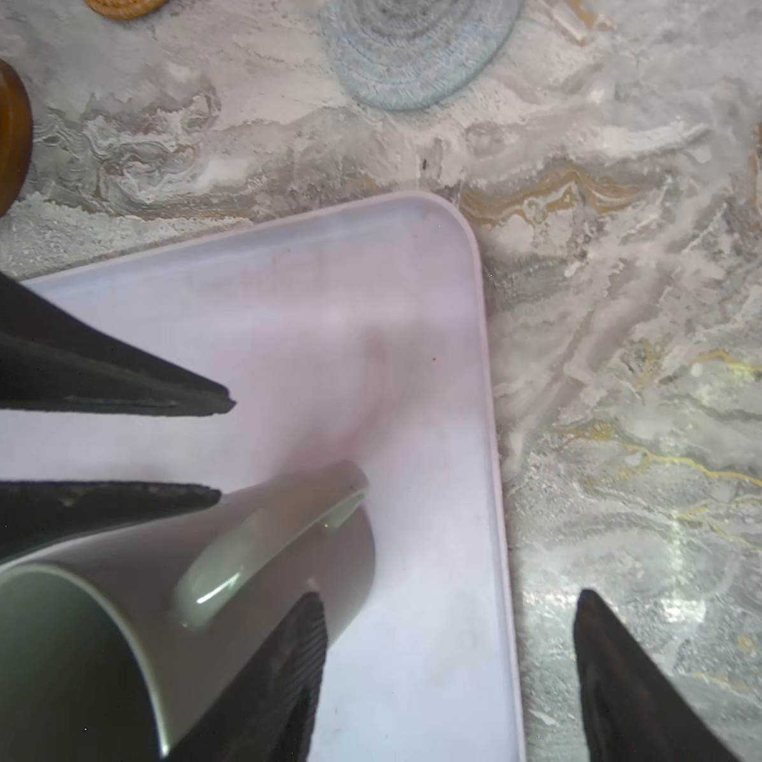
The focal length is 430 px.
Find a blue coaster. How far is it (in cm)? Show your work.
Position in the image: (418, 46)
Opposite edges: (329, 55), (494, 55)
Span in pixels = 494 - 329 = 165 px
Actual span ~ 8.2 cm
Distance from the camera = focal length * actual span / span in pixels = 430 * 8.2 / 165 = 21.4 cm
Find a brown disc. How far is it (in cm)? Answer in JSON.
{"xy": [2, 131], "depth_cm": 27.1}
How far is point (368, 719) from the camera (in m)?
0.211
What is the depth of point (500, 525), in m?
0.183
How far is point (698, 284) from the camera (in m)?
0.173
